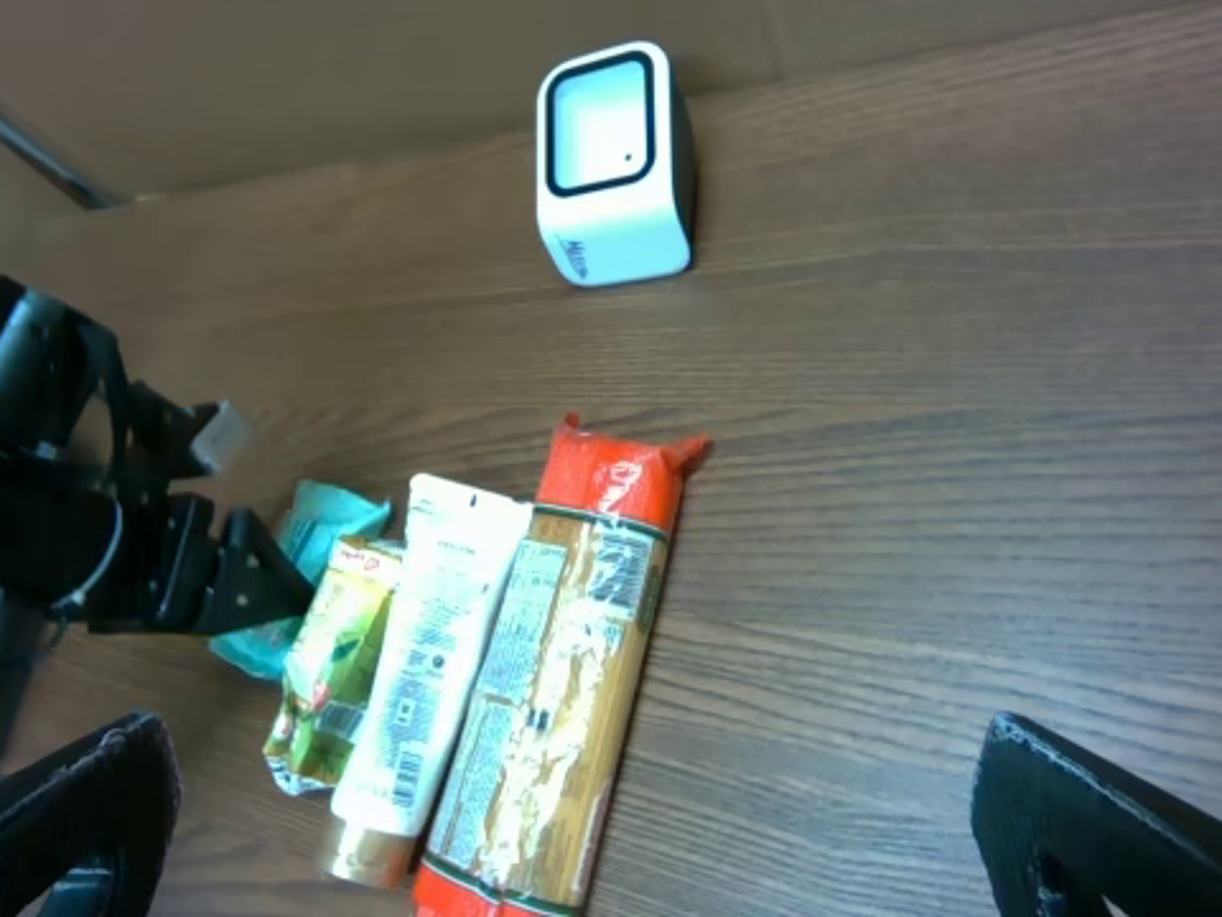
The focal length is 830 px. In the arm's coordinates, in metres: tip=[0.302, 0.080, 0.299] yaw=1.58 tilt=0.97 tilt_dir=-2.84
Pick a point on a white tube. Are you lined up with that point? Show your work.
White tube: at (467, 523)
Going straight down, the gripper lands at: (864, 853)
Offset right in the image ≈ -0.187 m
Offset up in the image ≈ 0.171 m
Image right, in the arm's axes = (cos(yaw), sin(yaw)) = (cos(1.58), sin(1.58)) = (-0.009, 1.000)
Image up, in the arm's axes = (-sin(yaw), cos(yaw)) = (-1.000, -0.009)
Move = offset right × image right + offset up × image up = -0.187 × (-0.009, 1.000) + 0.171 × (-1.000, -0.009) = (-0.169, -0.189) m
Goal = tip + move = (0.302, 0.080) + (-0.169, -0.189) = (0.133, -0.109) m
Length of the move = √((-0.169)² + (-0.189)²) = 0.254 m
Lined up (within 0.02 m)? 0.254 ≥ 0.02, so no
